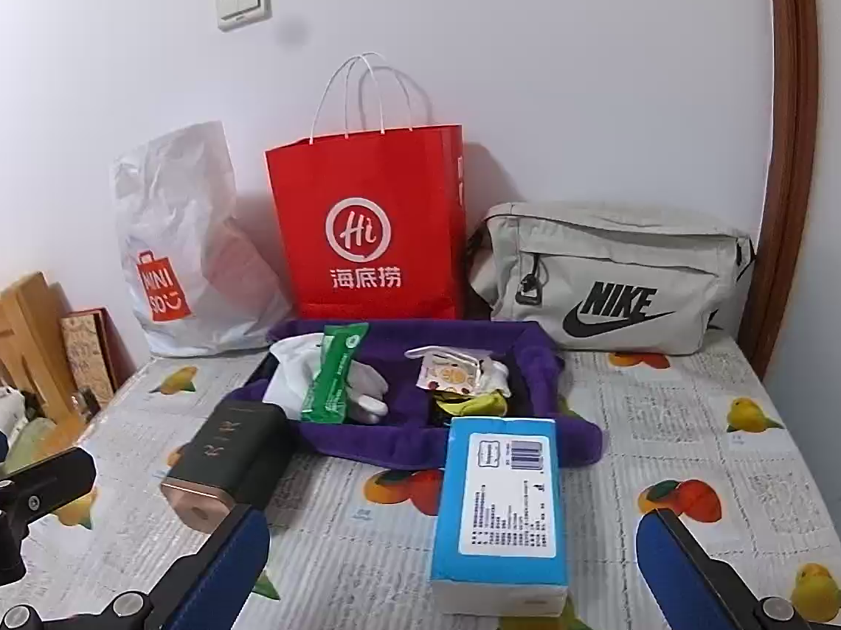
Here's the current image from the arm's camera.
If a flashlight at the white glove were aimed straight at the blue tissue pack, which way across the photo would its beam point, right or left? right
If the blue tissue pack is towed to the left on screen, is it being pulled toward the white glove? yes
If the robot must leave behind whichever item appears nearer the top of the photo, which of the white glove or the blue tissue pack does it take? the blue tissue pack
